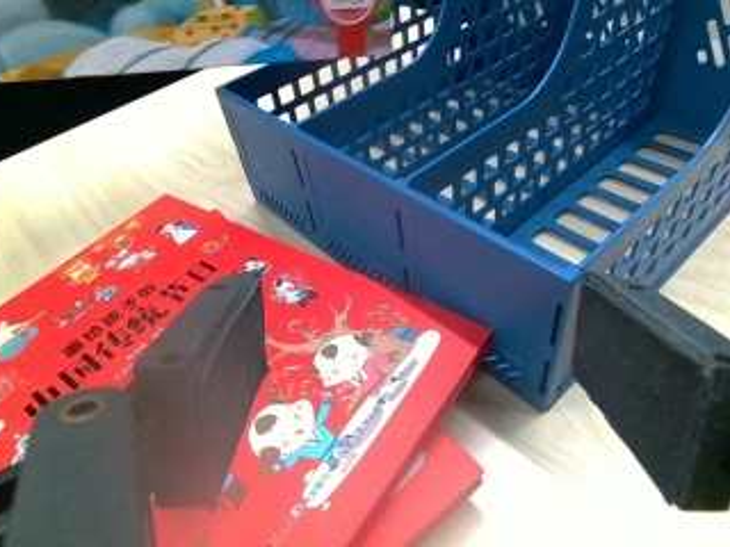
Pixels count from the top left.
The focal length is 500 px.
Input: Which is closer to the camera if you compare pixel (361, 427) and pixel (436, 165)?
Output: pixel (361, 427)
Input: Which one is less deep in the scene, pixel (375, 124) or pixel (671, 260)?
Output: pixel (671, 260)
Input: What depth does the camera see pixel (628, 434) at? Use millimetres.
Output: around 83 mm
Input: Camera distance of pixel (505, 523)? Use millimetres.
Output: around 195 mm
